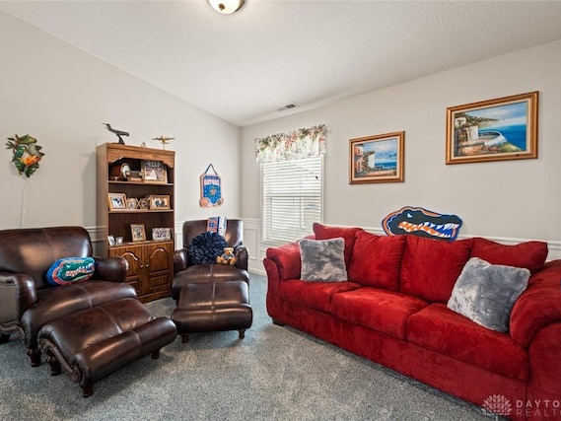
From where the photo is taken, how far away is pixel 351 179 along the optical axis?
353cm

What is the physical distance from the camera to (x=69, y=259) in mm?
2492

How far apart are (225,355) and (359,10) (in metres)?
2.86

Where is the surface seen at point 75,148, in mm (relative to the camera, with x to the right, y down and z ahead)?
(-2386, -722, 3212)

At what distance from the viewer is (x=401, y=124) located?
3111mm

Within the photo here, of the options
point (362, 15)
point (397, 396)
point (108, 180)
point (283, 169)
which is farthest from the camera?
point (283, 169)

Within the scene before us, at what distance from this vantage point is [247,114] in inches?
171

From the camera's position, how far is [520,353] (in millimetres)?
1537

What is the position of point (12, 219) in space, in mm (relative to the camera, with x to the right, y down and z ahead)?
(-2735, 90, 2806)

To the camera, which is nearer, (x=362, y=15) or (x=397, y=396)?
(x=397, y=396)

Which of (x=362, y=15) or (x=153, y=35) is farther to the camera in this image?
(x=153, y=35)

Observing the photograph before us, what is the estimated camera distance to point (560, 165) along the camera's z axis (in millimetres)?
2260

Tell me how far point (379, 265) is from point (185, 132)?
328 cm

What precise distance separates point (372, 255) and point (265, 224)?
2211 mm

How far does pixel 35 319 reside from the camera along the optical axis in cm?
195

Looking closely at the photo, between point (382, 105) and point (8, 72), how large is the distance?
12.9 feet

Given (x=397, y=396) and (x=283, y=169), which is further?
(x=283, y=169)

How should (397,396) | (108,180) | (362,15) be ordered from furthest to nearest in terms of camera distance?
(108,180)
(362,15)
(397,396)

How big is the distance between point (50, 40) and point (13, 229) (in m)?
2.04

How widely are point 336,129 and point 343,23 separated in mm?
1485

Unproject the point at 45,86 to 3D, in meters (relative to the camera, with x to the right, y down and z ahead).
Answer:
(-2.54, -1.34, 2.98)

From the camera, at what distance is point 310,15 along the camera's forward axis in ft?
7.32

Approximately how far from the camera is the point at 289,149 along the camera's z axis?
4.15m
